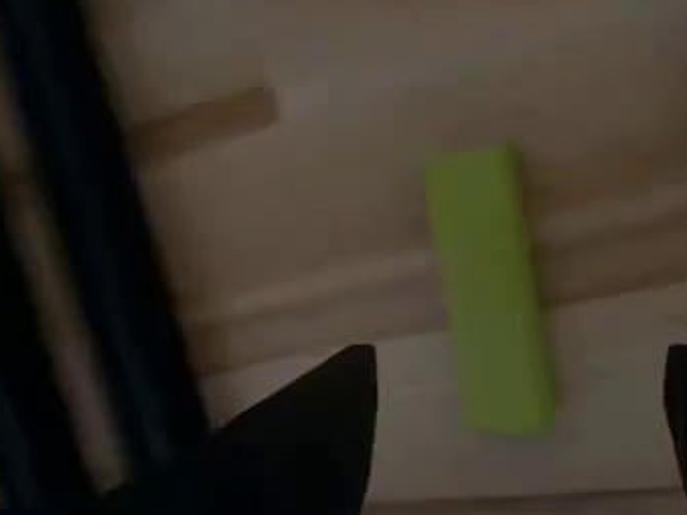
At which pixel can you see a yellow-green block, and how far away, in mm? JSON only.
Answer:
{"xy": [493, 315], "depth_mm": 171}

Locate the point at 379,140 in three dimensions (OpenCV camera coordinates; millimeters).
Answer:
(11, -33, 186)

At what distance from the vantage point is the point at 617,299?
0.16 metres

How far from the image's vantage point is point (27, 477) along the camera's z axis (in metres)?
0.23

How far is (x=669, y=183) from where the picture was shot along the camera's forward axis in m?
0.15

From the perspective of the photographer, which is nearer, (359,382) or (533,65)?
(359,382)

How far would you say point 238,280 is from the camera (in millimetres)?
211

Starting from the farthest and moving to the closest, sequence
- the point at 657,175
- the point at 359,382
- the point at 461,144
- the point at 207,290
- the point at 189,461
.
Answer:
the point at 207,290
the point at 461,144
the point at 657,175
the point at 359,382
the point at 189,461

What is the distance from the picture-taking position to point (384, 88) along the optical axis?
0.18m

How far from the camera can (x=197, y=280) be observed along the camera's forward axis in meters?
0.22

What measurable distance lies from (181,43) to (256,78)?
0.03m

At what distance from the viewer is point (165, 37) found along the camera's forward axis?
21.1cm

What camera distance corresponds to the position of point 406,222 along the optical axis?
7.30 inches

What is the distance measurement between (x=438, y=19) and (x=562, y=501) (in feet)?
0.45

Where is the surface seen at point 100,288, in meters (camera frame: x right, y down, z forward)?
(-0.073, 0.010, 0.217)

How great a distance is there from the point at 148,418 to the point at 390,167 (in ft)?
0.36

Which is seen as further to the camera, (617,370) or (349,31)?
(349,31)
